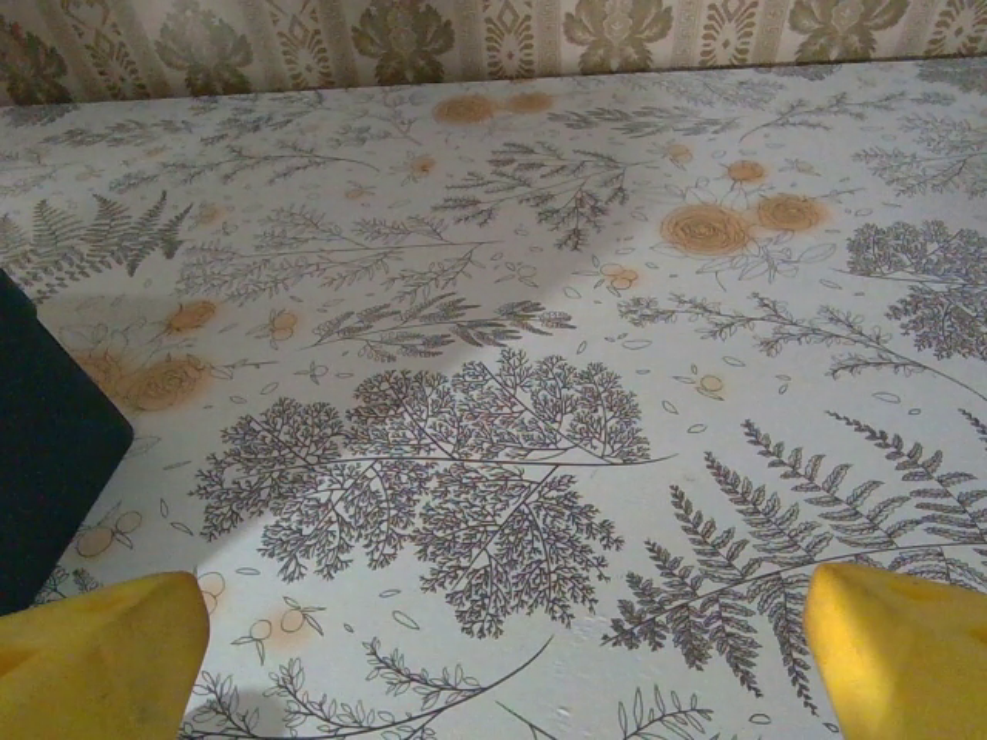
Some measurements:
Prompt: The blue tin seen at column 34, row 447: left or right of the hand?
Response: Left, as far as I can tell.

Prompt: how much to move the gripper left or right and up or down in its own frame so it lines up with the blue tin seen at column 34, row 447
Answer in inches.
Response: Go 6 inches left and 1 inch down.

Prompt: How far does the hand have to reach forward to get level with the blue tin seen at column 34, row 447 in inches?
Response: Approximately 3 inches.

